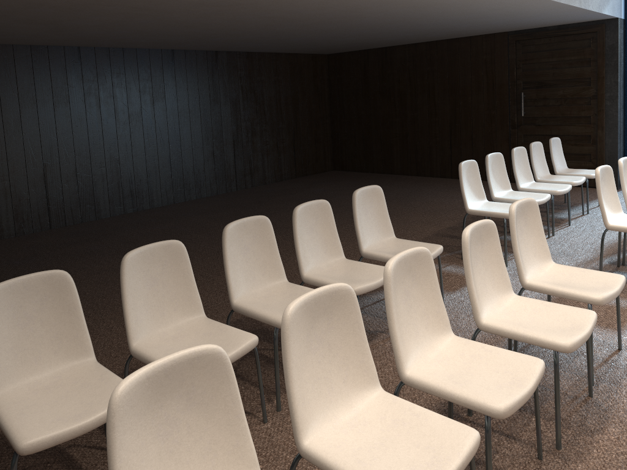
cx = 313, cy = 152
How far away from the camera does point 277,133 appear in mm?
10260

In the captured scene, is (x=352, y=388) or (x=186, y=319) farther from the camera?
(x=186, y=319)

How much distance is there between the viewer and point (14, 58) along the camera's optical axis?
6.87 meters

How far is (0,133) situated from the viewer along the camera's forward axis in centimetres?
678

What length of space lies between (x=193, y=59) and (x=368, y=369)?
7.53 meters

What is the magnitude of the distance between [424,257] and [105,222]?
616cm

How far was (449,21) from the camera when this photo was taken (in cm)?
697

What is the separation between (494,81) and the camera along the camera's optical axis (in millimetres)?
8844

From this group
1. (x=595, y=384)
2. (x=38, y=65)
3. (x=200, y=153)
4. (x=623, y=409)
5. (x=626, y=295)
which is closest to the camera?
(x=623, y=409)

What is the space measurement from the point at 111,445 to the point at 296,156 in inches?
368

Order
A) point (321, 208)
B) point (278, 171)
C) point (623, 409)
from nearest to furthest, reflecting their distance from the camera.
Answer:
1. point (623, 409)
2. point (321, 208)
3. point (278, 171)

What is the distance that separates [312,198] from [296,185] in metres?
1.37

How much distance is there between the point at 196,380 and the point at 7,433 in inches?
35.9

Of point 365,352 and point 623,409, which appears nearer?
point 365,352

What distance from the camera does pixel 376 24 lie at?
681 cm

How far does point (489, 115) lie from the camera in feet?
29.4

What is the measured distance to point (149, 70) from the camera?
27.1ft

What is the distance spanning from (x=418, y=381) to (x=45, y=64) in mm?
6756

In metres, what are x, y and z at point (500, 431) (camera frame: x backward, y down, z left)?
(-2.48, 1.29, -0.87)

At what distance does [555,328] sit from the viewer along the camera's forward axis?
2.49 meters

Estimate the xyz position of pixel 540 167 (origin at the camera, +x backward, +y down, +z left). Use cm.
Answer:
(-655, 19, -277)

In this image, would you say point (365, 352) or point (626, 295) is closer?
point (365, 352)

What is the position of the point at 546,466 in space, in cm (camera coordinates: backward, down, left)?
(-224, 131, -97)
